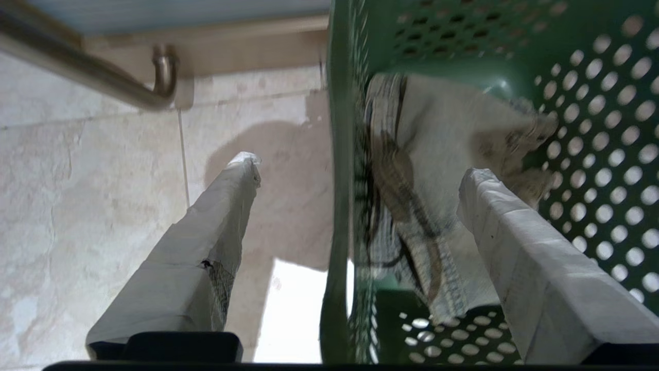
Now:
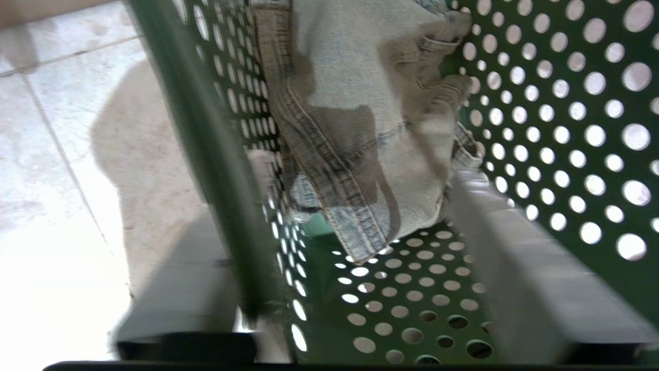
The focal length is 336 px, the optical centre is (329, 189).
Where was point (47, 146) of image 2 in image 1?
[176, 166]
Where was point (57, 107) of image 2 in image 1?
[193, 139]
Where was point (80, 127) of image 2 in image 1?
[204, 157]
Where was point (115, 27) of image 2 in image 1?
[253, 88]
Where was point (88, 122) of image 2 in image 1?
[211, 154]
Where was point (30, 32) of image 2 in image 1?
[195, 83]
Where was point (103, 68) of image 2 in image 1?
[235, 116]
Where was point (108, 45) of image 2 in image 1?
[243, 100]
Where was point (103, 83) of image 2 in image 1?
[231, 127]
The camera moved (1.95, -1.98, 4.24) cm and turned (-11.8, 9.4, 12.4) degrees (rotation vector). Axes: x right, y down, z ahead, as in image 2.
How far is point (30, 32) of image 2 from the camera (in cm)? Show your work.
Same point in image 1: (195, 83)
Lens distortion: small
Without the rotation = (195, 83) rotated by (11.8, -9.4, -12.4) degrees = (78, 31)
Disparity in x = 78 - 30 = 48 px
Pixels from centre = 78 - 329 = -251 px
Depth = (focal length * move right - pixels from centre * move ahead) / disparity = (336 * 1.95 - (-251) * 4.24) / 48 = (655.2 - (-1064.24)) / 48 = 1719.44 / 48 = 35.8 cm
